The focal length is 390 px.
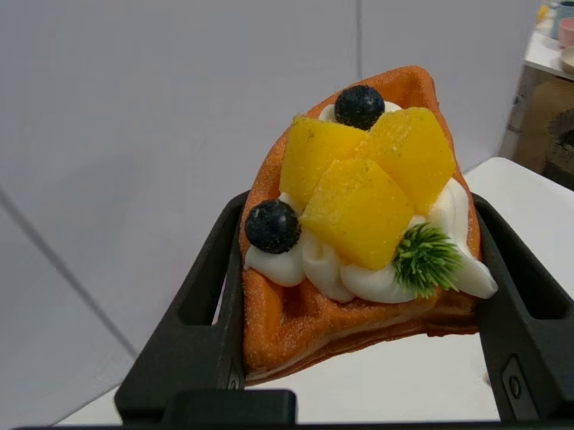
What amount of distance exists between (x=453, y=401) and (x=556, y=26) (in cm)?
129.6

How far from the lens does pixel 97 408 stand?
548 mm

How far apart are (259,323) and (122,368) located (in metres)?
0.538

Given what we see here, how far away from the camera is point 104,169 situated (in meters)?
0.393

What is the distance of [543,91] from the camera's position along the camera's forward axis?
114.9 cm

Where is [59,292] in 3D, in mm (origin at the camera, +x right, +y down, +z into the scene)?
(-241, 83, 437)

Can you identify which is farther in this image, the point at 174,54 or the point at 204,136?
the point at 204,136

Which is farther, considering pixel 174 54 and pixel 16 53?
pixel 174 54

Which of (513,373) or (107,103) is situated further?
(107,103)

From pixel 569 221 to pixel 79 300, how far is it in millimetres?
788

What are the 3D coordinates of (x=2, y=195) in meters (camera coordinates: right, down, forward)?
(-0.244, -0.017, 0.360)

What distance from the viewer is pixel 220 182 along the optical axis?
47.4 centimetres

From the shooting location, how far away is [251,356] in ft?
0.291

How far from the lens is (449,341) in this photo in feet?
1.738

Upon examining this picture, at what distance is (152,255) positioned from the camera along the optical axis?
47.7cm

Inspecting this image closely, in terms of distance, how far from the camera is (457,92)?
0.642m

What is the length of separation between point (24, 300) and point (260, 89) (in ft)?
1.081

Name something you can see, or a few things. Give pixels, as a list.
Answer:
- triangle bread (354, 239)
